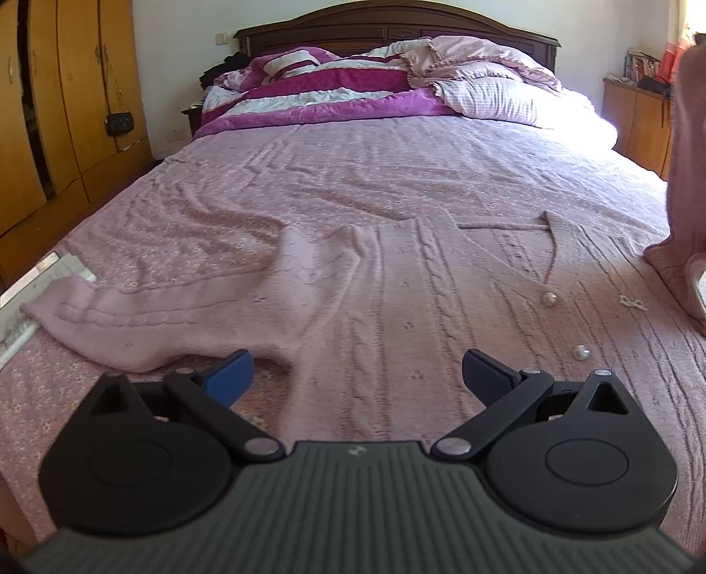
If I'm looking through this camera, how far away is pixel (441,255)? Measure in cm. 34.7 cm
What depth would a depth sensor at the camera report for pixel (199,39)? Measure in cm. 172.2 cm
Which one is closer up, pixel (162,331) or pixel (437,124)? pixel (162,331)
